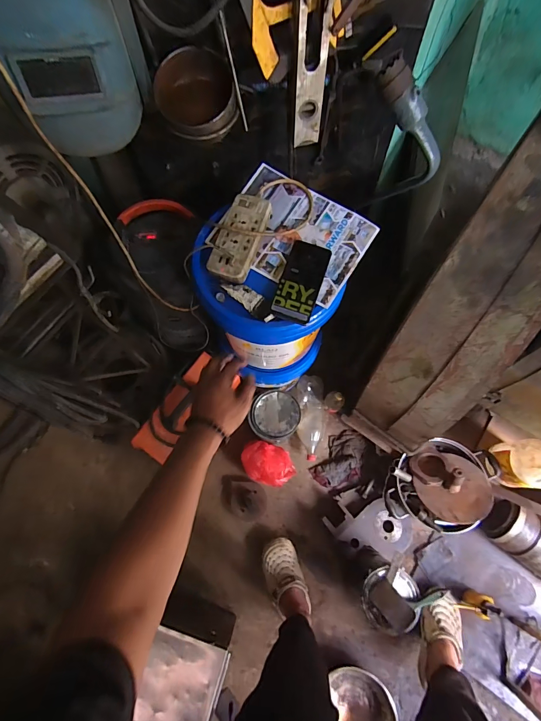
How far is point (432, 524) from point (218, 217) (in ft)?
3.770

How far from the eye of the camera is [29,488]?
129.6 cm

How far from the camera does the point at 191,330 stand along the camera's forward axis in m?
1.118

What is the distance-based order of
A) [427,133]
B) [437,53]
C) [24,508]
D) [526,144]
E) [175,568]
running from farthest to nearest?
1. [24,508]
2. [437,53]
3. [526,144]
4. [427,133]
5. [175,568]

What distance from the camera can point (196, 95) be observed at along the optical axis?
2.185ft

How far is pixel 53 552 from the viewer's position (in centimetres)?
127.0

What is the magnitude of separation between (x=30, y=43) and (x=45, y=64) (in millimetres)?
24

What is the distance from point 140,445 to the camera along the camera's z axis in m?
1.104

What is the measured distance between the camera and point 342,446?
129.9cm

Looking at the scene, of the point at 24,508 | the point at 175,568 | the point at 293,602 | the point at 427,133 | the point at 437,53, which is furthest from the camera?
the point at 24,508

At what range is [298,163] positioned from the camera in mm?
893

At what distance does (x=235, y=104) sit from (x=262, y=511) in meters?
1.180

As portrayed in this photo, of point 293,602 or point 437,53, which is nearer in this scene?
point 437,53

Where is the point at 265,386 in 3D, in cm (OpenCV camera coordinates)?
(-1.7, 8.5, 113.6)

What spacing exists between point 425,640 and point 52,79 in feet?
5.184

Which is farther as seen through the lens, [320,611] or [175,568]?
[320,611]

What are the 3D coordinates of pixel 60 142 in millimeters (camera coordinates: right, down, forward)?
(-362, -377, 589)

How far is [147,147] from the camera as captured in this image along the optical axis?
0.844 metres

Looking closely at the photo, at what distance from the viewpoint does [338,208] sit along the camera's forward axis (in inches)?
27.85

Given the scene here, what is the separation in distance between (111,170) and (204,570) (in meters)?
1.324

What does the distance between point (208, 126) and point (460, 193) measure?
1.720m

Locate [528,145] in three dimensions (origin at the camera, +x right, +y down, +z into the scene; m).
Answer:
(0.555, -0.462, 0.732)
